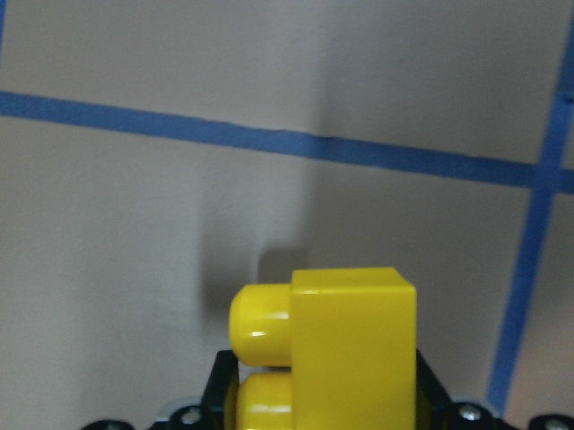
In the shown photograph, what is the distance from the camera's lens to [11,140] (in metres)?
0.18

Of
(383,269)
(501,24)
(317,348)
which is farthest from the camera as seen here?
(501,24)

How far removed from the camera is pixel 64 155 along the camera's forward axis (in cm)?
17.6

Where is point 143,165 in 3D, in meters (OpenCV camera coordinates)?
(-0.062, -0.022, 0.175)

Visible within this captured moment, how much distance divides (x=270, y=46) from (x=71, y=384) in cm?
16.9

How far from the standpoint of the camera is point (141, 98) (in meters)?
0.17

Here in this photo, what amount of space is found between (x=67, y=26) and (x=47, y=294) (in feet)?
0.37

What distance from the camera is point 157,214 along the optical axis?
0.579 ft

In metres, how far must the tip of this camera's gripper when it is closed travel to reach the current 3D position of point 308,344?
0.04

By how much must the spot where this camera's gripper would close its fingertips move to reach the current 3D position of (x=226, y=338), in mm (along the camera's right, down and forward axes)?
(-40, -5, 20)

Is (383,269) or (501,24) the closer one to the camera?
(383,269)

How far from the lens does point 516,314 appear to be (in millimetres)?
177

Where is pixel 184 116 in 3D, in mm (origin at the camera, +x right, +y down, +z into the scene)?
(-44, -42, 173)

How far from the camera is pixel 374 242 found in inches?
6.94

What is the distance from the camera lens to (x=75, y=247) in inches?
7.00

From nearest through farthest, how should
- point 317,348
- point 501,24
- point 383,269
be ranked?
1. point 317,348
2. point 383,269
3. point 501,24

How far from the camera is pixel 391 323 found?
0.13 metres

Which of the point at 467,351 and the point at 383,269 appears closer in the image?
the point at 383,269

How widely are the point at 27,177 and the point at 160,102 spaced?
65mm

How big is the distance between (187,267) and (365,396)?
3.55 inches

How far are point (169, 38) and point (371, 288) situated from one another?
130 millimetres

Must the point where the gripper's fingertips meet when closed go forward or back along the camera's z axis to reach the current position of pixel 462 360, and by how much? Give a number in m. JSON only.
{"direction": "forward", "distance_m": 0.019}

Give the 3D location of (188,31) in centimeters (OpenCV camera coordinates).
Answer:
(-4.1, -7.6, 17.1)

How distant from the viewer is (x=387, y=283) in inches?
5.18

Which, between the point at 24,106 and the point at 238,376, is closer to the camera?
the point at 238,376

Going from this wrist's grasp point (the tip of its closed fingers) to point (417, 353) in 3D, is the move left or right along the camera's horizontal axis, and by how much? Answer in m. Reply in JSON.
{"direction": "right", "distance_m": 0.032}

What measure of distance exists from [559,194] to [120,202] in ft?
0.61
